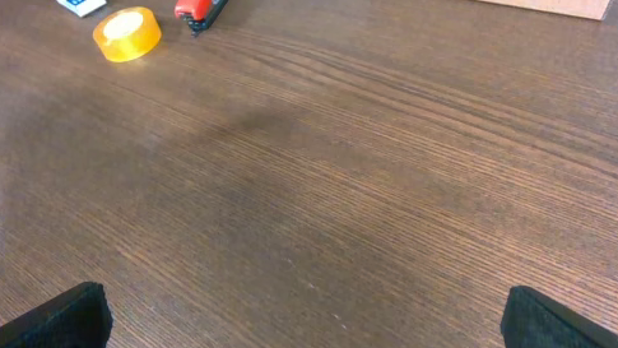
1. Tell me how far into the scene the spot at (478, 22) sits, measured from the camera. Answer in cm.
32.4cm
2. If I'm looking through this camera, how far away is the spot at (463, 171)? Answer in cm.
24.6cm
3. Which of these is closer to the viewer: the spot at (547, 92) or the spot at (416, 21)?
the spot at (547, 92)
